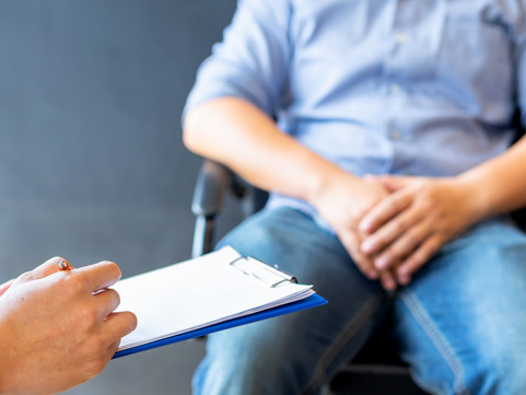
the blue clipboard near x=230, y=324 camera range = 40.1 inches.
est. distance the stack of paper near x=207, y=299 to the blue clipboard near x=230, y=324 = 3.0 inches.
